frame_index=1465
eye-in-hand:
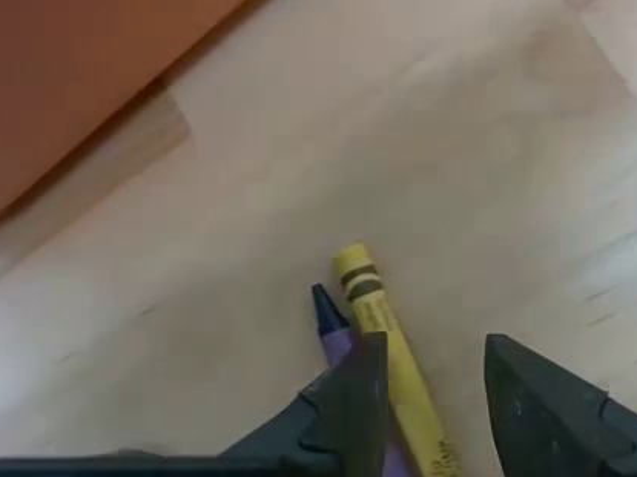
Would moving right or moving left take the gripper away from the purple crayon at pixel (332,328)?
Right.

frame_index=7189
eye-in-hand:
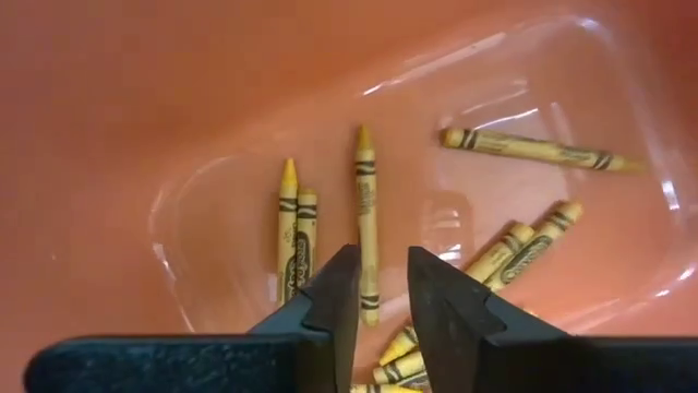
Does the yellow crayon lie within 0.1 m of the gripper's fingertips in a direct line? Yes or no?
Yes.

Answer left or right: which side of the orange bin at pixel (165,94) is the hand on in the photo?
Right.

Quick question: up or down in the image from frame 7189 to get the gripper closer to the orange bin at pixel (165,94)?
Up.

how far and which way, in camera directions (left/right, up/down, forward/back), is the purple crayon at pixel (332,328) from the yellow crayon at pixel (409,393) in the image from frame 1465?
Left: 0.018 m, then up: 0.014 m, then forward: 0.004 m.

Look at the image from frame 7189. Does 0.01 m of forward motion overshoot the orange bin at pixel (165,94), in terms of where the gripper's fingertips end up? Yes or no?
No.

